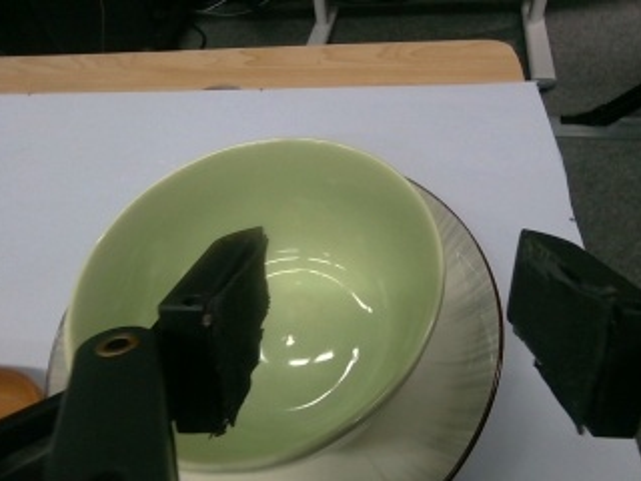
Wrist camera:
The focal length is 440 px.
- Give the range difference of the bowl at (323,261) relative to the plate at (467,331). Tell me briefly.
- By about 1.1 inches.
- What's the camera's distance to the point at (27,403)? Tell me briefly.
- Estimated at 7.8 inches.
- Check which of the point at (311,263) and the point at (105,407) is farther from the camera. Answer in a sentence.
- The point at (311,263) is the more distant one.
- how far is the point at (317,71) from the bowl at (323,261) in real life
Tell me briefly.
- Just about 9.2 inches.
- From the viewpoint of this shot, is the point at (317,71) under 20 inches away?
- yes
- How far back from the lens is the point at (19,199)? Tell me briefly.
- Roughly 11.7 inches.
- How far is the point at (125,39) from me, looking through this camera? Answer in a sentence.
- That's 56.0 inches.
